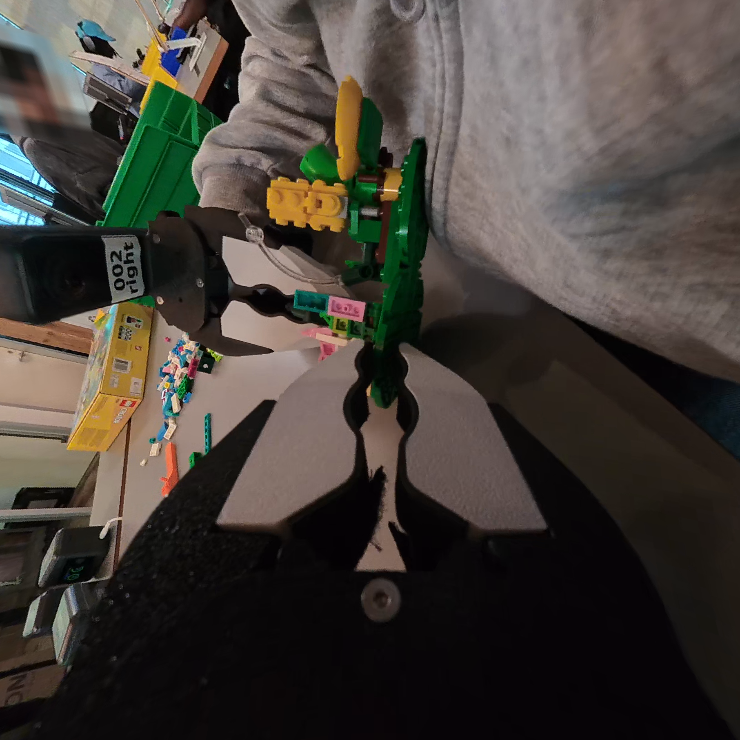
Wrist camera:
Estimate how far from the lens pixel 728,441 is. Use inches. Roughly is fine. 4 inches
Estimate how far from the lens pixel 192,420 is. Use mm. 405 millimeters
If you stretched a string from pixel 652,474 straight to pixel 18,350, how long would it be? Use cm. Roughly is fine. 584 centimeters
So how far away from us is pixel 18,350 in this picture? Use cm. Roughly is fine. 406 centimeters
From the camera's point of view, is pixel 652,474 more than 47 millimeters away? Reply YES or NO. YES
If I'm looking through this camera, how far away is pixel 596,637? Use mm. 45 millimeters
